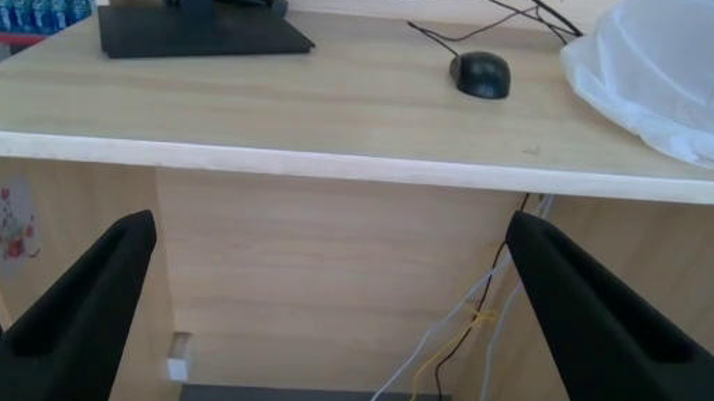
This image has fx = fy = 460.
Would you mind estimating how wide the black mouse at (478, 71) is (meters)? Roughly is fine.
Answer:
Approximately 0.05 meters
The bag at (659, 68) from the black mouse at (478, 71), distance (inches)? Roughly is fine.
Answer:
Approximately 5 inches
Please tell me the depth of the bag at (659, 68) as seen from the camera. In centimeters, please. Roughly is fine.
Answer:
Approximately 36 centimeters
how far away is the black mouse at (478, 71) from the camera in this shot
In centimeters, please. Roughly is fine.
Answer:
Approximately 43 centimeters
